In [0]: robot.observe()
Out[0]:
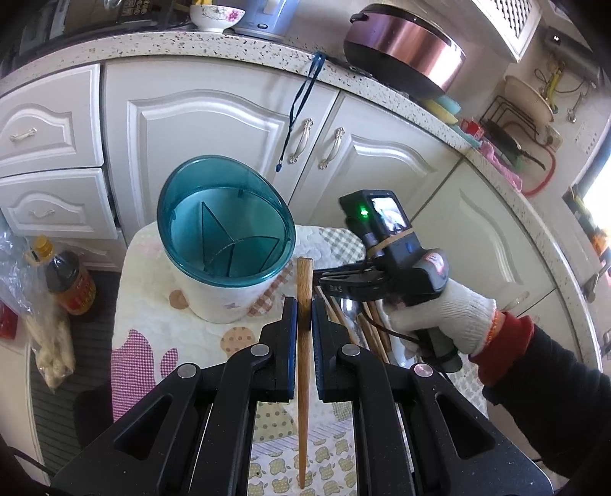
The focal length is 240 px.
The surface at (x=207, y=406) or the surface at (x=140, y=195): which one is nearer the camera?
surface at (x=207, y=406)

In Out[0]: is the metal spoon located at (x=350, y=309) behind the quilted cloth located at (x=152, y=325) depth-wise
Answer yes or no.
Yes

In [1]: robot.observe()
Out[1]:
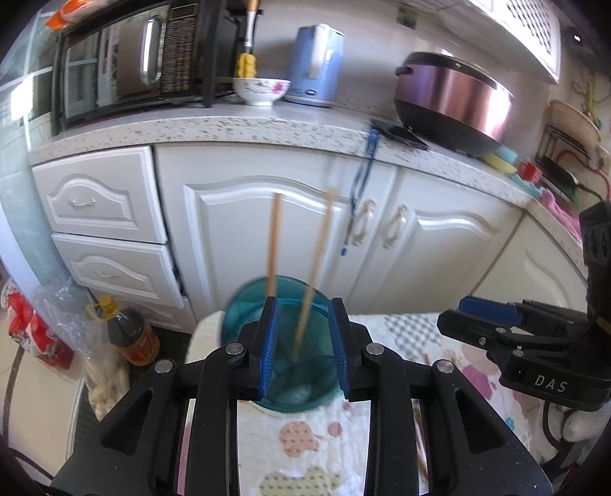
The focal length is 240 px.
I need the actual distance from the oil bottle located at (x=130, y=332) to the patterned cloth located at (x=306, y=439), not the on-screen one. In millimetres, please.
590

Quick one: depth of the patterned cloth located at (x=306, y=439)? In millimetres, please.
215

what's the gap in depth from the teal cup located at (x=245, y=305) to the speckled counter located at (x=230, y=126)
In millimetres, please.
97

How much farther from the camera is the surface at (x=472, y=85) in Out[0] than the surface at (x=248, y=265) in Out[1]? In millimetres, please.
147

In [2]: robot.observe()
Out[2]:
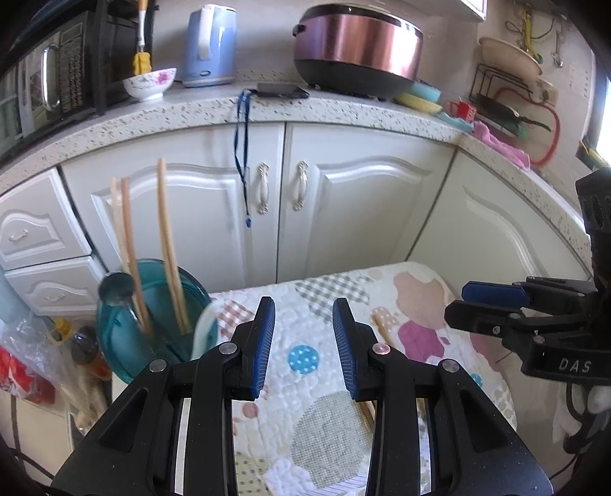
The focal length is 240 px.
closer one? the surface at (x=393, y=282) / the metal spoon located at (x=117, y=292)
metal spoon located at (x=117, y=292)

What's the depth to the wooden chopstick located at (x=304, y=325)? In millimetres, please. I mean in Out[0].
114

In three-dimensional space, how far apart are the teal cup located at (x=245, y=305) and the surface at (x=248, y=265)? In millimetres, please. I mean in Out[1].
319

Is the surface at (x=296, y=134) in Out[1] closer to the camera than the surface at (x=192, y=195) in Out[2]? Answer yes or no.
Yes

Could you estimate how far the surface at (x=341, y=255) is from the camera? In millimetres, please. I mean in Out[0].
390

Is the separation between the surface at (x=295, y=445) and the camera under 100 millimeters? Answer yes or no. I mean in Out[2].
No

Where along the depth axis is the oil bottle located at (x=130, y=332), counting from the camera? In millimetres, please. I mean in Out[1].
520

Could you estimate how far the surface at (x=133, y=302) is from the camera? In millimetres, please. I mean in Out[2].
186

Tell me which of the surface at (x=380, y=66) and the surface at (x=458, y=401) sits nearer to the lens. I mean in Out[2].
surface at (x=458, y=401)

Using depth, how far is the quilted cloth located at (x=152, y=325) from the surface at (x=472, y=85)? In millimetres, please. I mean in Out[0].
1357

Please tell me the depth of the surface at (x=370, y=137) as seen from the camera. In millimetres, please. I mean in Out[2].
405

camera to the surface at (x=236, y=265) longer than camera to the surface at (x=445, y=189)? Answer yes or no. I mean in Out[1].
Yes

